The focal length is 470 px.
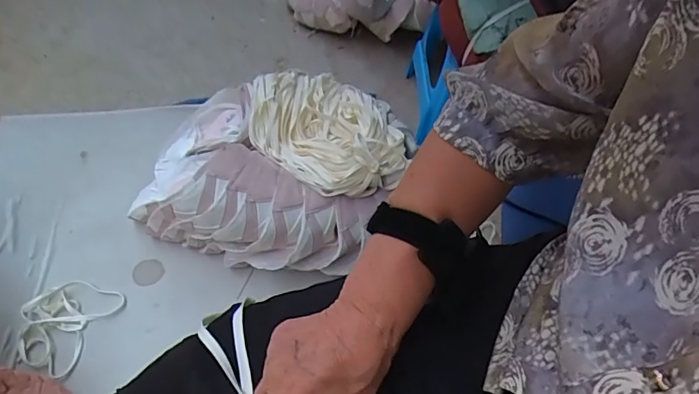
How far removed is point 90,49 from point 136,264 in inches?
24.78

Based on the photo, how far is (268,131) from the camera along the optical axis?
77.9cm

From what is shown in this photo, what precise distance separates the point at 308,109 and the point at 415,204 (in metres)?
0.490

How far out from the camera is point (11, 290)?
29.17 inches

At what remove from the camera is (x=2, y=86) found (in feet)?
3.515

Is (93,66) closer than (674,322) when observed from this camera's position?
No

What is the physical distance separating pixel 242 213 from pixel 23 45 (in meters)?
0.802

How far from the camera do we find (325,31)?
1.197m

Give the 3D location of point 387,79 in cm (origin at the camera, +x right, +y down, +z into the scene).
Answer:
(8.7, -27.2, 110.2)

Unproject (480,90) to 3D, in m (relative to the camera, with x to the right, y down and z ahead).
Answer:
(0.087, -0.070, 0.313)

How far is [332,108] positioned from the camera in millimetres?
789

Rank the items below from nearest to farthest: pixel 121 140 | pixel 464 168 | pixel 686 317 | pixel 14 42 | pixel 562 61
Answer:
1. pixel 686 317
2. pixel 562 61
3. pixel 464 168
4. pixel 121 140
5. pixel 14 42

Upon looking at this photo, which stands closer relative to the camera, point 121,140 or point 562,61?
point 562,61

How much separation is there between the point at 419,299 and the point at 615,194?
0.135 metres

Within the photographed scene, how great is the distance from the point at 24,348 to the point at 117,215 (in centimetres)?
26.6

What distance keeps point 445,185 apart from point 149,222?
600 millimetres

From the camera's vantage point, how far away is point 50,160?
903mm

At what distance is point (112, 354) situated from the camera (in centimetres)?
71.9

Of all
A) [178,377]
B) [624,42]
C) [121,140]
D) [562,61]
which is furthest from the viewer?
[121,140]

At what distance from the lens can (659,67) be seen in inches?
8.77

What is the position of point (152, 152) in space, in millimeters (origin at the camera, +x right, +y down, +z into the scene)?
(-396, -90, 955)

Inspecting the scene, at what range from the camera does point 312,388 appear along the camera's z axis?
0.296 meters

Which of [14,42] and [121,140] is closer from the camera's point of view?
[121,140]
